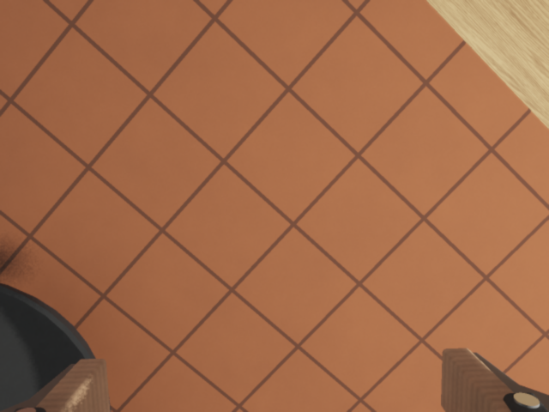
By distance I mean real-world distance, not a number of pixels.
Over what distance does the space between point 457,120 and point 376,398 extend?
0.607 ft

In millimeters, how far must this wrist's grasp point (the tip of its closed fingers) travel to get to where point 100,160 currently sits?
180

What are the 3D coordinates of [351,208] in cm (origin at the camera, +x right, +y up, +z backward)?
(4.7, -0.1, -24.3)

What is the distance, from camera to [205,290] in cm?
25.0

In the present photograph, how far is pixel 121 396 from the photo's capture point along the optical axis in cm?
26.0

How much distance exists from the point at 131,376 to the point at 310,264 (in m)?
0.137

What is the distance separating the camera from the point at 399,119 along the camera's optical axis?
23.5cm

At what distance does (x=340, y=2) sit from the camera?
22.5 cm

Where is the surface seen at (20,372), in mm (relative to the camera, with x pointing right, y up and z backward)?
(-161, -105, -252)

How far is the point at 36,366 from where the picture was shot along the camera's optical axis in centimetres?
25.2

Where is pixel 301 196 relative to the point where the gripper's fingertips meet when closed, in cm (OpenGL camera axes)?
(1.6, 5.4, -13.3)

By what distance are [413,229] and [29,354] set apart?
253mm

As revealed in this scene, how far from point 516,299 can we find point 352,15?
0.203 m

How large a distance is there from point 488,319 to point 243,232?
0.550 ft

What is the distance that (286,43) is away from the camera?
228 mm

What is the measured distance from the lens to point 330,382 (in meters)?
0.261

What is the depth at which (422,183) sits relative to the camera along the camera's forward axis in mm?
242

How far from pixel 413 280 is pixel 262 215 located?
0.341 ft

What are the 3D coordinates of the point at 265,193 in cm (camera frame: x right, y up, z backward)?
(-0.5, 0.8, -24.1)

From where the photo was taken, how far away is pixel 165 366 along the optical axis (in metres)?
0.257
